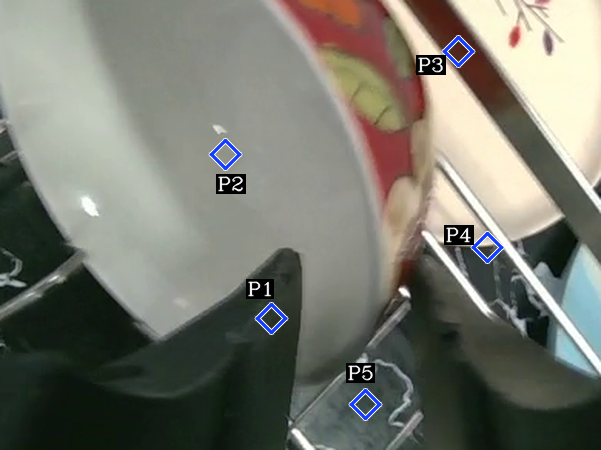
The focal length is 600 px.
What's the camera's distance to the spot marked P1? Close to 10.4 cm.
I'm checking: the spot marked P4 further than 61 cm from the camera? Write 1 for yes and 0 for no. 0
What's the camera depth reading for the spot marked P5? It's about 23.5 cm away.
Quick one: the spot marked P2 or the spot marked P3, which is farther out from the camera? I think the spot marked P2.
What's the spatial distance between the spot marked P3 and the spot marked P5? It comes to 14.6 cm.
